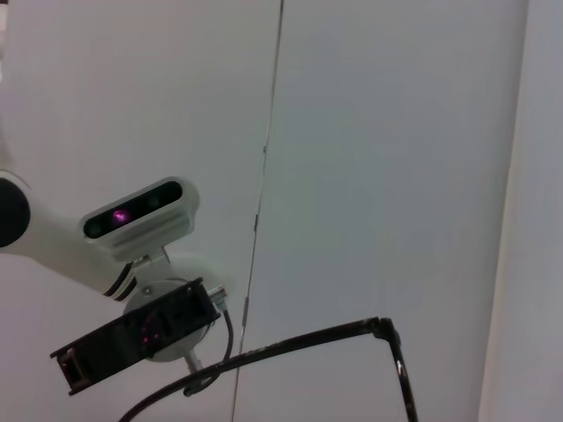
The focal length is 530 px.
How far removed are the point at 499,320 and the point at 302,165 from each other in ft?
1.25

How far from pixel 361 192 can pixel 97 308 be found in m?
0.42

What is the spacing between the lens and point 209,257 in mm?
784

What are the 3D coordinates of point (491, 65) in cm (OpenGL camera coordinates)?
(30.7, 22.1, -80.7)

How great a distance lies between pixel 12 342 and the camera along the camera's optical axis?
0.77 meters

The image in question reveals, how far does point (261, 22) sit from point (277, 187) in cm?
24.2

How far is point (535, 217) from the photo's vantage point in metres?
0.76

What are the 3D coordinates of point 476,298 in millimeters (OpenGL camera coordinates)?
(293, -133, -830)

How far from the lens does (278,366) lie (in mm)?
803

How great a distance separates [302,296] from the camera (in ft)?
2.63

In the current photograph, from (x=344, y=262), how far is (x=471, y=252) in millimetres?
200

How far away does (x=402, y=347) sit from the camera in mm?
821

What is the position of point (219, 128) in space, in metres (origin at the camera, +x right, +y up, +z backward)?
(-0.099, 0.123, -0.781)

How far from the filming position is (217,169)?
78.1 centimetres

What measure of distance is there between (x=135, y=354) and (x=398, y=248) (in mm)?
508

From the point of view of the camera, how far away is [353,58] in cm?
79.1

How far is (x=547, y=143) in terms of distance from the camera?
74.6 cm

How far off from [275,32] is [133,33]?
0.673 feet
